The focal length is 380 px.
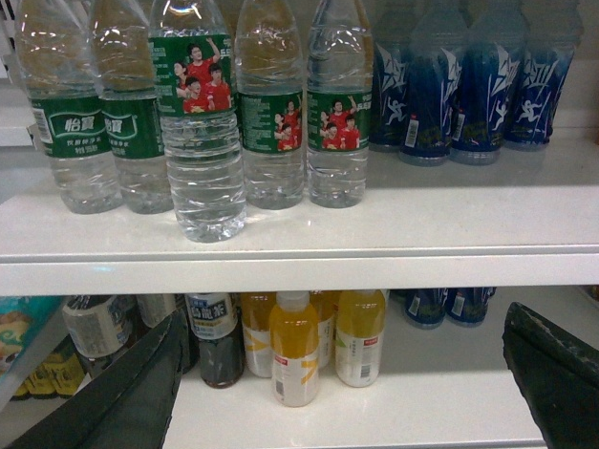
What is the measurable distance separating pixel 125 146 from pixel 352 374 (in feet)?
1.348

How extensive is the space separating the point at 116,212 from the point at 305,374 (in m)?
0.300

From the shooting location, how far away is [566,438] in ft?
0.256

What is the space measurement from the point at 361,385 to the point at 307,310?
169 mm

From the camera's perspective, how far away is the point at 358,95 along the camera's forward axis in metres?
0.351

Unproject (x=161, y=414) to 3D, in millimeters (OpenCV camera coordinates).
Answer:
(-31, 42, 84)

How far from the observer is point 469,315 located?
649 mm

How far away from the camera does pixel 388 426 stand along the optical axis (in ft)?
1.641

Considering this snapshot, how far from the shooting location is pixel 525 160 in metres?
0.537

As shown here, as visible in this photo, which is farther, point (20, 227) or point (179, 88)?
point (20, 227)

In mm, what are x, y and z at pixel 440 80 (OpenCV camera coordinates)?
(173, -176, 466)

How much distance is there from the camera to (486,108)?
1.589ft

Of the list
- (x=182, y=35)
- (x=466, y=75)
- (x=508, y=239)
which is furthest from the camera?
(x=466, y=75)

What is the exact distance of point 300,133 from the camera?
379 mm

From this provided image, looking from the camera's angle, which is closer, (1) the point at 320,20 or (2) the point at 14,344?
(1) the point at 320,20

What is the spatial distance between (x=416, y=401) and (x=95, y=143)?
1.693 feet

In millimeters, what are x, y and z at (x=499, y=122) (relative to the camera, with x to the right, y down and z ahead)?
(260, -132, 493)

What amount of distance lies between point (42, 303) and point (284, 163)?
47.8cm

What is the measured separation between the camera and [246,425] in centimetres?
50.5

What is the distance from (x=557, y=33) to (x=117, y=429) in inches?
25.09

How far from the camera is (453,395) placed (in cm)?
53.9

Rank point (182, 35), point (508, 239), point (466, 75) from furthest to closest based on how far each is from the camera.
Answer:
point (466, 75), point (508, 239), point (182, 35)

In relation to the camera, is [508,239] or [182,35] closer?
[182,35]
